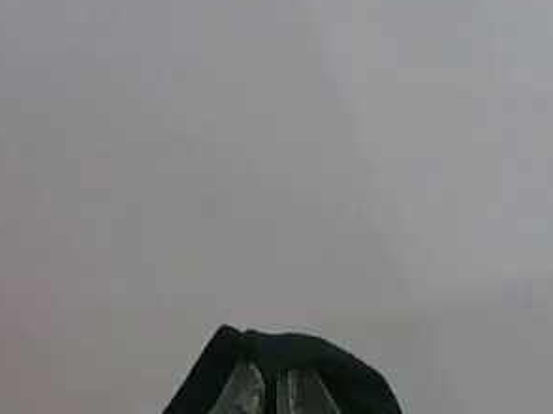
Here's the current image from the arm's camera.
<question>Depth of the point at (x=390, y=128) from the viewer?</question>
<answer>28.1 in</answer>
<question>Can you tell how far the point at (x=140, y=320) is from the camera?</question>
<answer>30.1 in</answer>
<question>Please report how much more distance separates the camera from the point at (x=467, y=347) than from the point at (x=544, y=2).</question>
<answer>5.4 in</answer>
<question>Estimate how far from the lens the point at (x=34, y=241) is.</question>
<answer>28.5 in</answer>
